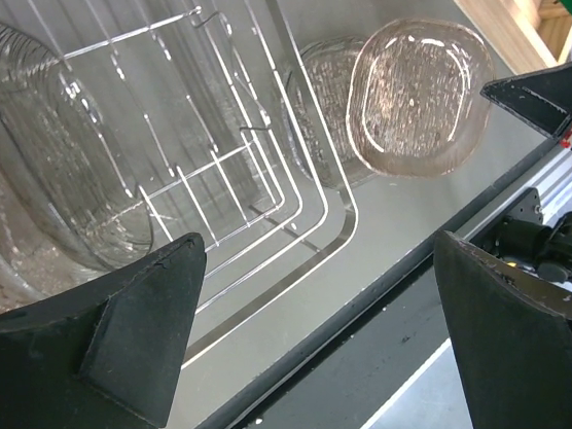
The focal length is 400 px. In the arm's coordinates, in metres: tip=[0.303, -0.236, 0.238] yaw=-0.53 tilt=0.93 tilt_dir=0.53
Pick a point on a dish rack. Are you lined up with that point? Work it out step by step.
Dish rack: at (171, 30)
Spot straight below the gripper: (175, 193)
Error right in the picture ≈ -0.001 m
Error up in the picture ≈ 0.130 m
Picture right, in the arm's axes = (cos(yaw), sin(yaw)) = (cos(-0.53), sin(-0.53)) = (0.863, -0.506)
Picture up, in the arm's axes = (-sin(yaw), cos(yaw)) = (0.506, 0.863)
Move = error right * picture right + error up * picture up = -0.001 * (0.863, -0.506) + 0.130 * (0.506, 0.863) = (0.065, 0.113) m
New position = tip + move = (0.303, -0.236) + (0.065, 0.113) = (0.368, -0.123) m
Length of the move = sqrt(0.065^2 + 0.113^2) = 0.130 m
Lined up (within 0.02 m)? 0.130 >= 0.02, so no
